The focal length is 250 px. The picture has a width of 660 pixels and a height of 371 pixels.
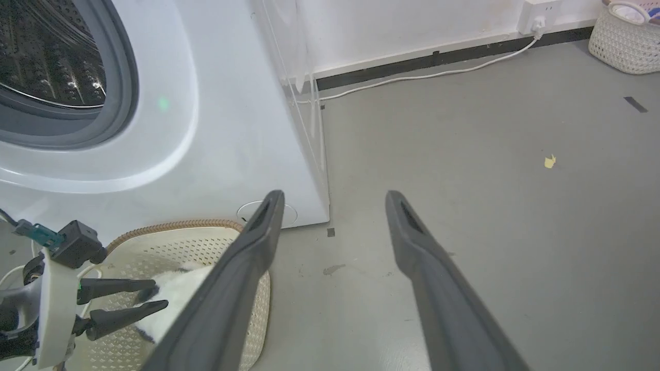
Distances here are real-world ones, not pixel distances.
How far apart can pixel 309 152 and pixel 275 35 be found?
16.9 centimetres

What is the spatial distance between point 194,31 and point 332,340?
472 mm

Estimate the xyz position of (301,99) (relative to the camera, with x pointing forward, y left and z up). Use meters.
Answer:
(0.393, 0.042, 0.131)

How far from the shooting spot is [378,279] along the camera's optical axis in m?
0.473

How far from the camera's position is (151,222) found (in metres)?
0.478

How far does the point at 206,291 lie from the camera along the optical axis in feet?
0.214

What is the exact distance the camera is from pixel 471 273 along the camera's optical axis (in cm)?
44.7

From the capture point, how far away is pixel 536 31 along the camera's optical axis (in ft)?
2.387

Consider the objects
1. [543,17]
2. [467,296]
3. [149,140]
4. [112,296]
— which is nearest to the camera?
[467,296]

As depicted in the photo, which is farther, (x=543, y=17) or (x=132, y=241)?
(x=543, y=17)

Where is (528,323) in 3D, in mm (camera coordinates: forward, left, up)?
(385, -318, -222)

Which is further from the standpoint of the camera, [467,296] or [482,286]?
[482,286]

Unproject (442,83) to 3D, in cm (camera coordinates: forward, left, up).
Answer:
(77.0, -35.1, 30.9)

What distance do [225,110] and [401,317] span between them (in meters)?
0.422

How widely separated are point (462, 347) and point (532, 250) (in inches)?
20.88

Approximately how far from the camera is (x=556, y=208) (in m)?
0.486

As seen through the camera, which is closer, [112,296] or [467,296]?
[467,296]

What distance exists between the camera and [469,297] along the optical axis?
2.62 inches

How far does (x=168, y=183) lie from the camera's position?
393mm

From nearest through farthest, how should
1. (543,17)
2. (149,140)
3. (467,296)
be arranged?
(467,296) → (149,140) → (543,17)

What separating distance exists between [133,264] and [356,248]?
1.418 ft

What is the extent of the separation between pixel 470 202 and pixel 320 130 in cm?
38.7

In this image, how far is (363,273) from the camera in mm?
484
